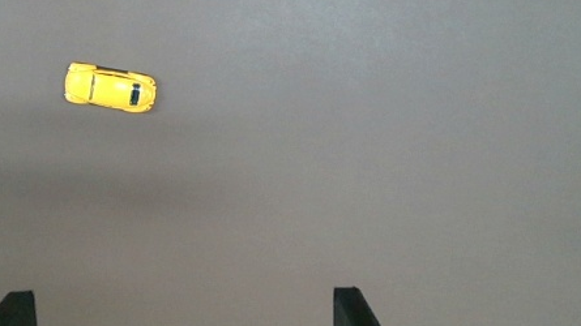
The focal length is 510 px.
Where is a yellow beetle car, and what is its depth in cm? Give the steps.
Location: (99, 85)
Edge pixels: (65, 81), (155, 95)
Size in the image = √((155 − 65)² + (95 − 81)²) = 91 px
Physical size ≈ 10.4 cm
Distance from the camera = focal length × physical size / size in the image = 510 × 10.4 / 91 = 58.3 cm
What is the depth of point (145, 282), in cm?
63.5
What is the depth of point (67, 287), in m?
0.636
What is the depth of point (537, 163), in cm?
61.2
